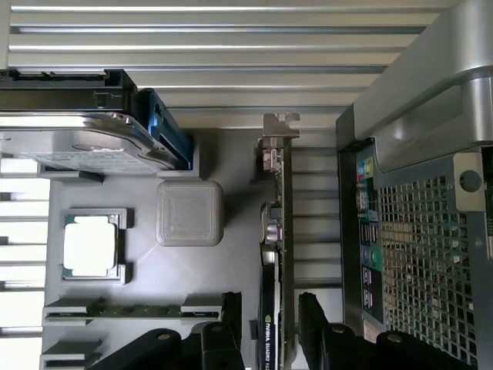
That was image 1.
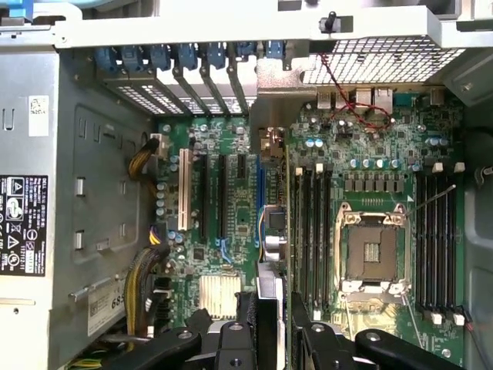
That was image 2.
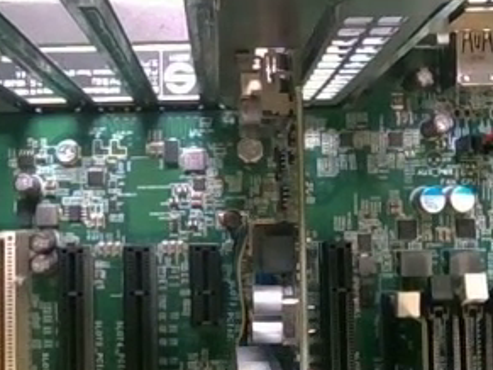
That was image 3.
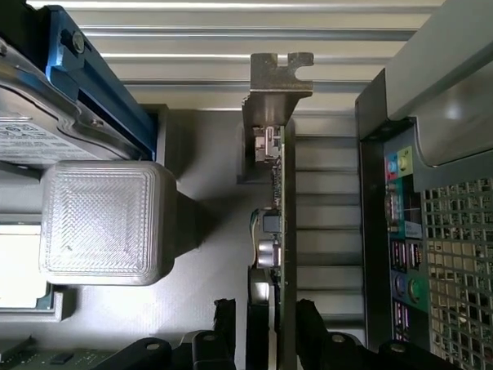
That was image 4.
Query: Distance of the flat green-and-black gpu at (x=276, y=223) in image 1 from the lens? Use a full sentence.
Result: Along the camera's viewing axis, the flat green-and-black gpu at (x=276, y=223) in image 1 is 19.8 cm out.
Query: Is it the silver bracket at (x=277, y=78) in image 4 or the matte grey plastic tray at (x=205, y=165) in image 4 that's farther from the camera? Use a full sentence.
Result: As for the silver bracket at (x=277, y=78) in image 4 and the matte grey plastic tray at (x=205, y=165) in image 4, the farther away is the matte grey plastic tray.
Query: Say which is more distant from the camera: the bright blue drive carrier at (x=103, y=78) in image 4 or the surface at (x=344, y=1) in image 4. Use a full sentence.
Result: Of the bright blue drive carrier at (x=103, y=78) in image 4 and the surface at (x=344, y=1) in image 4, the more distant from the viewpoint is the surface at (x=344, y=1) in image 4.
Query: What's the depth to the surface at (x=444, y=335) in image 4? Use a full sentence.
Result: The picture puts the surface at (x=444, y=335) in image 4 at a depth of 14.6 cm.
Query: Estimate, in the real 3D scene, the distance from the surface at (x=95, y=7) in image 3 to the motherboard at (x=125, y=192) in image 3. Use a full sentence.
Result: In the real scene, the surface at (x=95, y=7) in image 3 and the motherboard at (x=125, y=192) in image 3 are separated by 10.6 cm, point to point.
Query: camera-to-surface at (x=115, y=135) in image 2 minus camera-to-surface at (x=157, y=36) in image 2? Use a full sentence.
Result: Relative to the surface at (x=157, y=36) in image 2, the surface at (x=115, y=135) in image 2 is further back by 8.3 cm.
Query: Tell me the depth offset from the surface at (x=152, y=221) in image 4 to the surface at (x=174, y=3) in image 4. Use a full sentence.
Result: Measured from the camera, the surface at (x=174, y=3) in image 4 sits behind the surface at (x=152, y=221) in image 4 by 16.6 cm.
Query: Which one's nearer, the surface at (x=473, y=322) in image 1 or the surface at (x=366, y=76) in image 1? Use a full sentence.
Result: The surface at (x=473, y=322) in image 1 and the surface at (x=366, y=76) in image 1 differ in depth, and the closer of them is the surface at (x=473, y=322) in image 1.
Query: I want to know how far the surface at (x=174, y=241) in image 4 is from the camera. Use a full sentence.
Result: From the lens, the surface at (x=174, y=241) in image 4 is about 8.3 cm away.
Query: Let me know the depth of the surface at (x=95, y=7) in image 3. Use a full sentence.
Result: The depth of the surface at (x=95, y=7) in image 3 is 11.3 cm.
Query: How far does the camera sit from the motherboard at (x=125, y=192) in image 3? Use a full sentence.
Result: The range from the camera to the motherboard at (x=125, y=192) in image 3 is 21.3 cm.
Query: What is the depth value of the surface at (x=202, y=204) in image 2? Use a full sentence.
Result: Along the camera's viewing axis, the surface at (x=202, y=204) in image 2 is 33.0 cm out.
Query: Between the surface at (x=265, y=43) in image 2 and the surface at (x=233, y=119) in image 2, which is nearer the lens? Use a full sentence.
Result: Of the surface at (x=233, y=119) in image 2 and the surface at (x=265, y=43) in image 2, the camera is closer to the surface at (x=265, y=43) in image 2.
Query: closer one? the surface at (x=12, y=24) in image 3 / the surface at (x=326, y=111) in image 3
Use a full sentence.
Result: Of the surface at (x=12, y=24) in image 3 and the surface at (x=326, y=111) in image 3, nearest the camera position is the surface at (x=12, y=24) in image 3.
